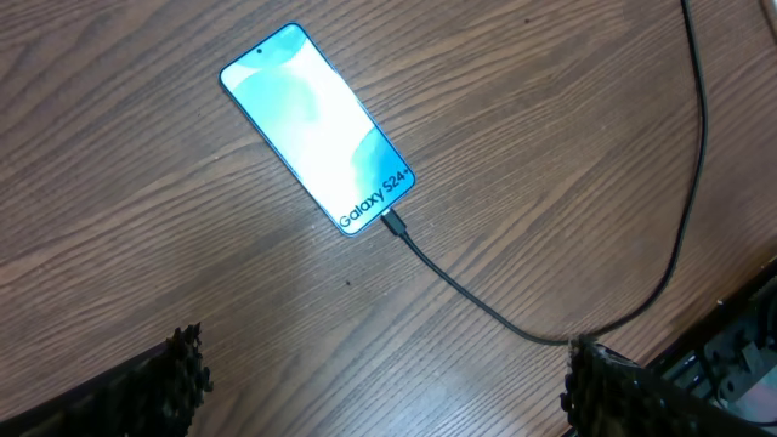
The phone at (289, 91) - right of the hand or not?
No.

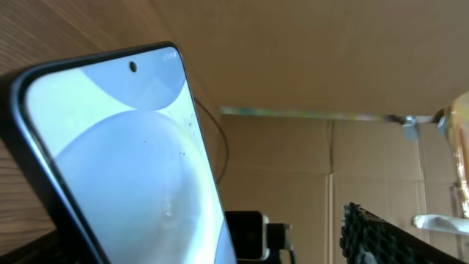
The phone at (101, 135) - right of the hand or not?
No.

